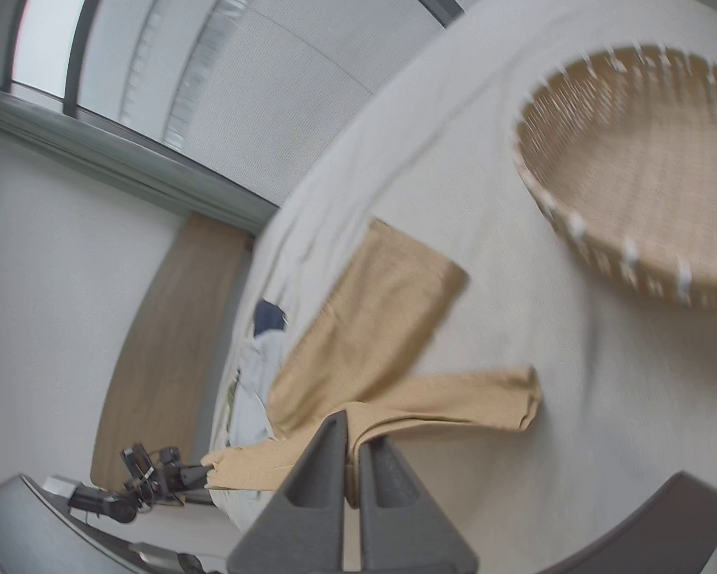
How much distance separates the camera from pixel (x=509, y=129)?
(1) 409 mm (2) 186 mm (3) 275 mm
3
How far into the scene is pixel (x=291, y=85), counting from the camera?
(1) 893 mm (2) 497 mm (3) 1603 mm (4) 277 mm
1
depth check: pixel (x=196, y=241) beyond pixel (x=318, y=80)?
(1) No (2) Yes
2
So is pixel (x=206, y=345) further from the camera than 1900 mm, would you say?
(1) No (2) Yes
1
distance camera pixel (x=158, y=153)
(1) 953 mm (2) 459 mm
1
